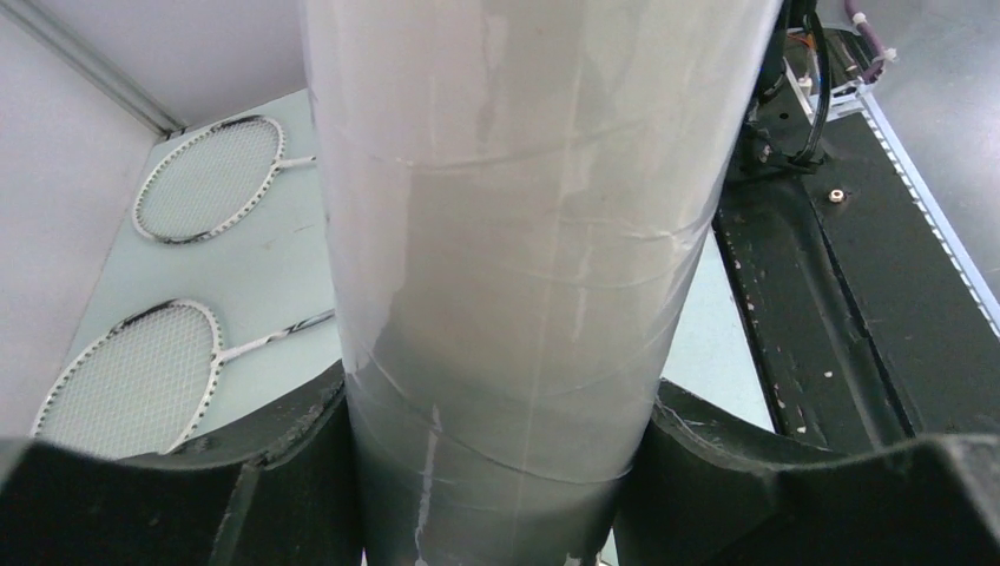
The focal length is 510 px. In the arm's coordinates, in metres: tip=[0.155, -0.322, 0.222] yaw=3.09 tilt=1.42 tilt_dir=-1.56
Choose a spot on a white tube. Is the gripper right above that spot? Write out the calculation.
White tube: pixel (530, 120)
Spot straight below the gripper: (613, 469)
Gap right in the image ≈ 0.040 m (as if seen from straight overhead; perspective puts the point's pixel left of the landing spot)
Gap up in the image ≈ -0.020 m (as if seen from straight overhead; perspective puts the point's pixel above the landing spot)
Image right, in the arm's axes = (cos(yaw), sin(yaw)) = (cos(3.09), sin(3.09)) = (-0.999, 0.052)
Image up, in the arm's axes = (-sin(yaw), cos(yaw)) = (-0.052, -0.999)
Move = gap right × image right + gap up × image up = 0.040 × (-0.999, 0.052) + (-0.020) × (-0.052, -0.999) = (-0.039, 0.022) m
Goal = tip + move = (0.155, -0.322) + (-0.039, 0.022) = (0.116, -0.300) m
Distance to move = √((-0.039)² + 0.022²) = 0.045 m
Lined up (within 0.02 m)? 0.045 ≥ 0.02, so no
